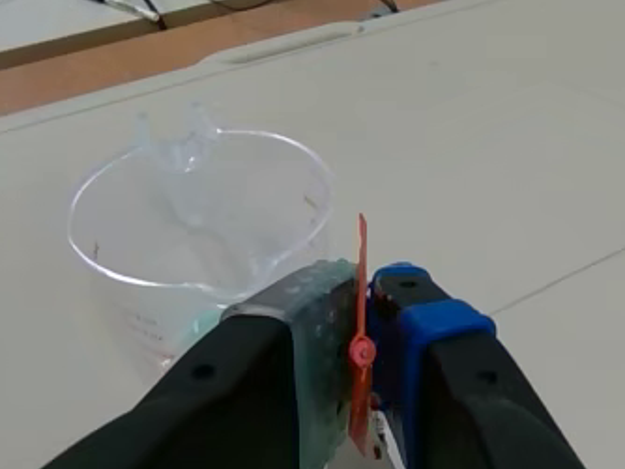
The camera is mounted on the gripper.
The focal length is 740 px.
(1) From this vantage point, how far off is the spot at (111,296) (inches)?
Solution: Roughly 14.4 inches.
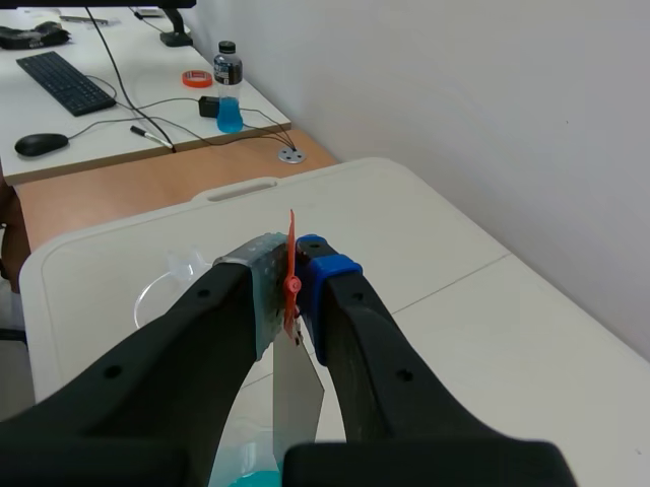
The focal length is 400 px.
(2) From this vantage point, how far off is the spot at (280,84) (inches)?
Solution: Roughly 46.0 inches.
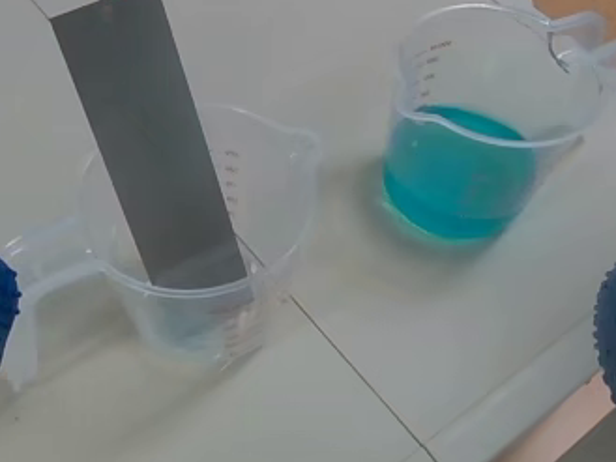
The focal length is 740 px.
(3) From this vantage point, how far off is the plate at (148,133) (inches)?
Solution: Roughly 11.9 inches.
